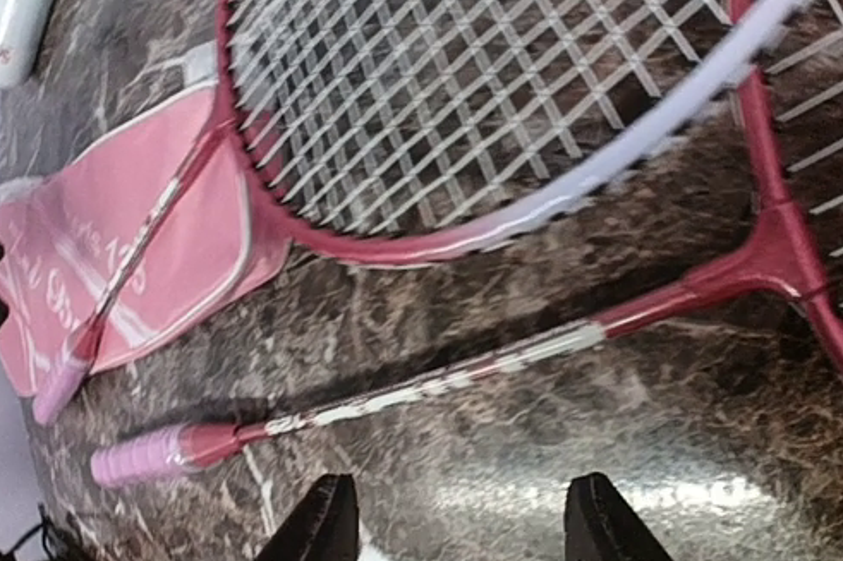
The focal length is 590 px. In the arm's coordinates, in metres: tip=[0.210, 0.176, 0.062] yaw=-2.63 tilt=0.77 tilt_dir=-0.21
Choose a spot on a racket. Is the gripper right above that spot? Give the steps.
Racket: pixel (473, 21)
Where the gripper would land: (595, 414)
Error right in the image ≈ -0.037 m
Error up in the image ≈ 0.107 m
Image right, in the arm's axes = (cos(yaw), sin(yaw)) = (cos(-2.63), sin(-2.63)) = (-0.872, -0.490)
Image up, in the arm's axes = (-sin(yaw), cos(yaw)) = (0.490, -0.872)
Move = error right · image right + error up · image up = -0.037 · (-0.872, -0.490) + 0.107 · (0.490, -0.872) = (0.085, -0.075) m
Goal = tip + move = (0.210, 0.176) + (0.085, -0.075) = (0.295, 0.101) m
Distance to move = √(0.085² + (-0.075)²) = 0.113 m
Lined up (within 0.02 m)? 0.113 ≥ 0.02, so no
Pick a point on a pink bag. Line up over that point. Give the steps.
Pink bag: pixel (66, 227)
Where the gripper would land: (595, 414)
Error right in the image ≈ -0.359 m
Error up in the image ≈ 0.045 m
Image right, in the arm's axes = (cos(yaw), sin(yaw)) = (cos(-2.63), sin(-2.63)) = (-0.872, -0.490)
Image up, in the arm's axes = (-sin(yaw), cos(yaw)) = (0.490, -0.872)
Move = error right · image right + error up · image up = -0.359 · (-0.872, -0.490) + 0.045 · (0.490, -0.872) = (0.335, 0.137) m
Goal = tip + move = (0.210, 0.176) + (0.335, 0.137) = (0.545, 0.313) m
Distance to move = √(0.335² + 0.137²) = 0.362 m
Lined up before the move (within 0.02 m)? 0.362 ≥ 0.02, so no
